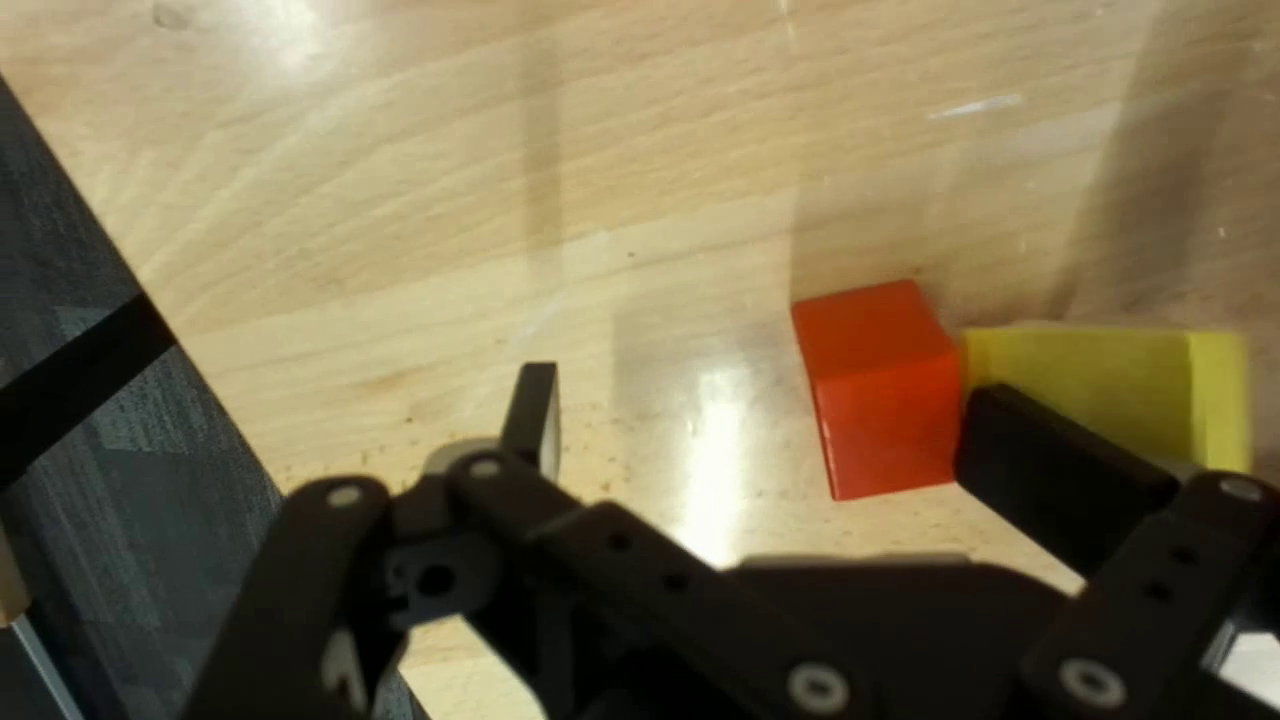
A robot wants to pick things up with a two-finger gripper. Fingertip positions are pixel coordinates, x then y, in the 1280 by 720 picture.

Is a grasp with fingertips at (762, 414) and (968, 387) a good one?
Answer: Yes

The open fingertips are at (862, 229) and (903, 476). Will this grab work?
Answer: Yes

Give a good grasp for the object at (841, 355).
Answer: [[751, 371], [969, 368]]

